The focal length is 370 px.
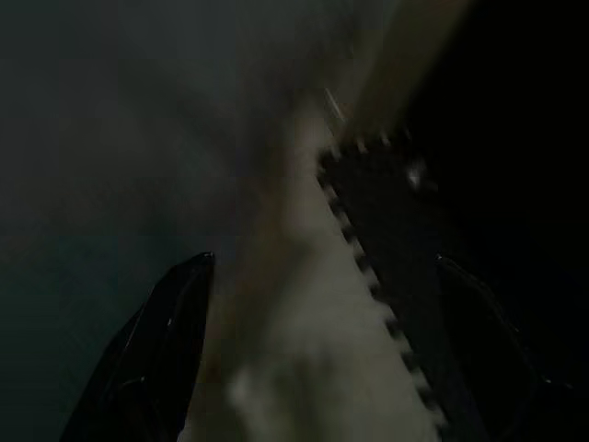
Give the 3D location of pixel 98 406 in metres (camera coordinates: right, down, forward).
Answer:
(-0.033, 0.033, 0.064)

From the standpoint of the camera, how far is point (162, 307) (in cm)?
8.3

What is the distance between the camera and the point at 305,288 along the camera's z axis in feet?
2.596

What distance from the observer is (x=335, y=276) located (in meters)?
0.805

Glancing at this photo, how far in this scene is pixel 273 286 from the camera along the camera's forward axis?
77.8cm

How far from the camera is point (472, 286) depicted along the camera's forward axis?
0.093 meters

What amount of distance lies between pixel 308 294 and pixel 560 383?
738mm

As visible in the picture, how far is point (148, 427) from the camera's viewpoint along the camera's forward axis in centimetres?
7.1

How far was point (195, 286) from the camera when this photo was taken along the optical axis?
94 millimetres

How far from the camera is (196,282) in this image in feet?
0.309

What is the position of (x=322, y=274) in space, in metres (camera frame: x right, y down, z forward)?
(0.064, 0.131, 0.803)

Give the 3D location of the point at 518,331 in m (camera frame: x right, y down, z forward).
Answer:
(0.046, 0.024, 0.076)

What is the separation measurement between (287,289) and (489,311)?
71.5cm

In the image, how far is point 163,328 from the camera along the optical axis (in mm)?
77
